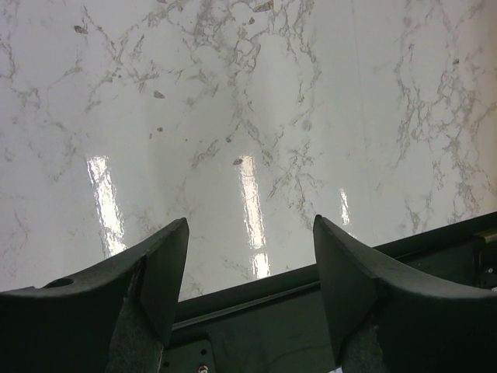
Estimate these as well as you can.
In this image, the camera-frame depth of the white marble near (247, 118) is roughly 33.0 centimetres.
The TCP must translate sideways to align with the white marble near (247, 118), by 0.4 centimetres to the left.
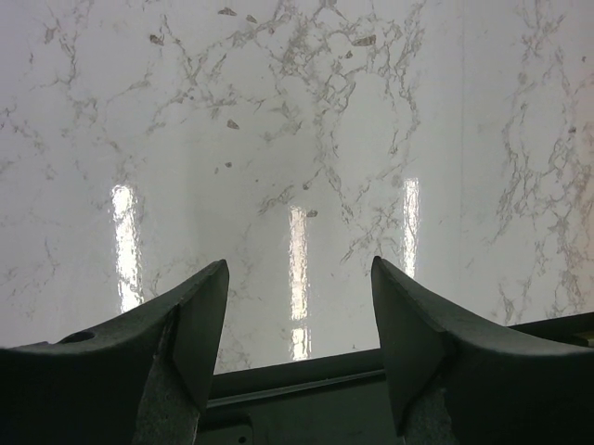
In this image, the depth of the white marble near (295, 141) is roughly 32.3 centimetres.
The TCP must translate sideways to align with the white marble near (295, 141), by 0.4 centimetres to the left.
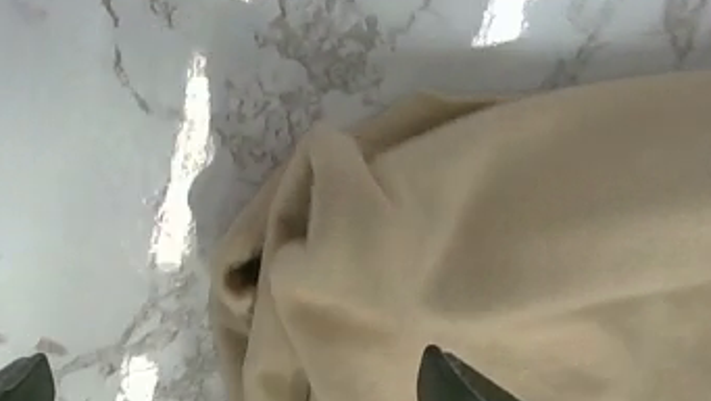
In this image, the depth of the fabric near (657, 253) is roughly 18.5 centimetres.
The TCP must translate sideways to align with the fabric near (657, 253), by 9.6 centimetres to the right.
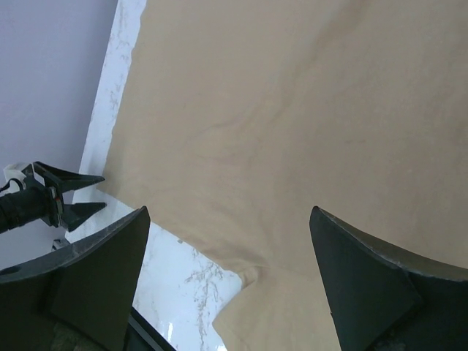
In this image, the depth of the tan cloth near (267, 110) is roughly 33.7 centimetres.
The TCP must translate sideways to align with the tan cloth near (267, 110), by 4.4 centimetres to the right.
